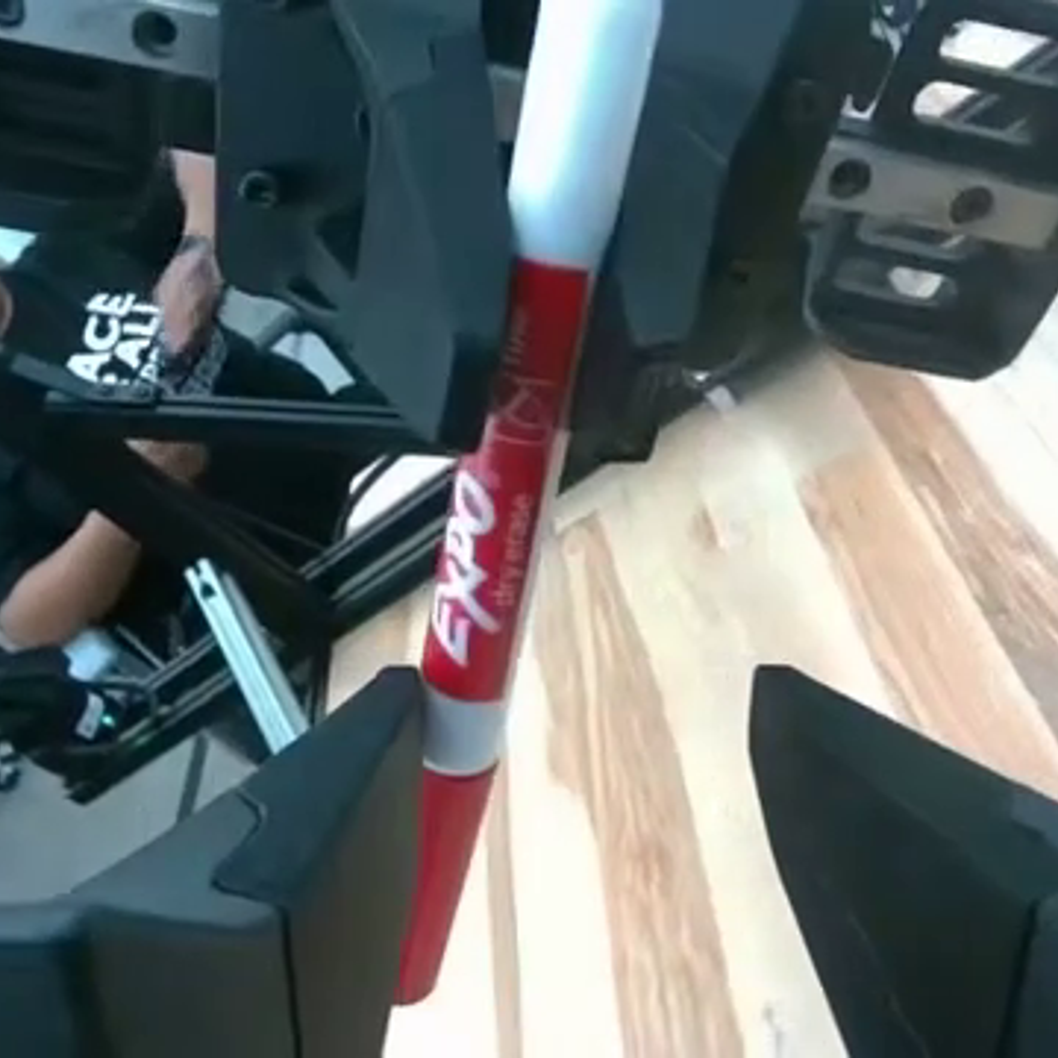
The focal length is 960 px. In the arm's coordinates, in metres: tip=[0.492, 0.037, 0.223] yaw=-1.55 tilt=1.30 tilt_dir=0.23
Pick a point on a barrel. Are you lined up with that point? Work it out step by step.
Barrel: at (501, 468)
Spot straight below the gripper: (588, 693)
Error right in the image ≈ 0.007 m, ignoring height (the point only appears left of the landing spot because of the viewpoint)
Error up in the image ≈ 0.007 m
Image right, in the arm's axes = (cos(yaw), sin(yaw)) = (cos(-1.55), sin(-1.55)) = (0.021, -1.000)
Image up, in the arm's axes = (-sin(yaw), cos(yaw)) = (1.000, 0.021)
Move = error right × image right + error up × image up = 0.007 × (0.021, -1.000) + 0.007 × (1.000, 0.021) = (0.007, -0.007) m
Goal = tip + move = (0.492, 0.037) + (0.007, -0.007) = (0.499, 0.030) m
Distance to move = √(0.007² + (-0.007)²) = 0.010 m
Lined up (within 0.02 m)? 0.010 < 0.02, so yes
